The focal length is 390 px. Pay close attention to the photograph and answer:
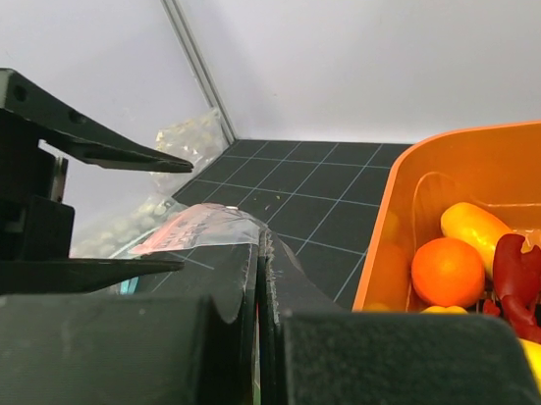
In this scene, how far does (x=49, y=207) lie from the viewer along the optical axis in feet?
0.76

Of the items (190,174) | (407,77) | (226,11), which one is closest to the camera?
(407,77)

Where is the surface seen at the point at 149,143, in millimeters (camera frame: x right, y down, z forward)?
(-297, -145, 938)

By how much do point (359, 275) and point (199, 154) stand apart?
55.7cm

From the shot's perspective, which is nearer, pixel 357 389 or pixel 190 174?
pixel 357 389

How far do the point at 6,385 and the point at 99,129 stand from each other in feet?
0.70

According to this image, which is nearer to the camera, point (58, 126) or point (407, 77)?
point (58, 126)

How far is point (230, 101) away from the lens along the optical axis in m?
1.03

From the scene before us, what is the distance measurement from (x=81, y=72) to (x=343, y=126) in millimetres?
573

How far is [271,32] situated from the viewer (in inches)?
31.94

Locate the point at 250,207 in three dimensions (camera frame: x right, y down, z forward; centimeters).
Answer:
(-4.0, 1.0, 77.2)

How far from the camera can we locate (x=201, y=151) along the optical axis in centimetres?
95.4

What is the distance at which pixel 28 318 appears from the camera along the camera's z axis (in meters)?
0.03

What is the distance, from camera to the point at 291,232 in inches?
26.21

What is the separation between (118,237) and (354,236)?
0.49 meters

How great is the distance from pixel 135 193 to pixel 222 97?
349 millimetres

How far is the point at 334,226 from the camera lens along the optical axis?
2.102ft

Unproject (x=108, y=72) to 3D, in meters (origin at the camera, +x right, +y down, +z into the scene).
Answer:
(-0.359, -0.289, 0.836)

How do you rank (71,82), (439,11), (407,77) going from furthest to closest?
(71,82) > (407,77) > (439,11)

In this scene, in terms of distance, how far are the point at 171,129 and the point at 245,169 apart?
19.4 centimetres

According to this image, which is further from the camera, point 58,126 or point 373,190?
point 373,190

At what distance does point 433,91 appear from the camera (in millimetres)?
687

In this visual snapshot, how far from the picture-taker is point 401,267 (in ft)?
1.29
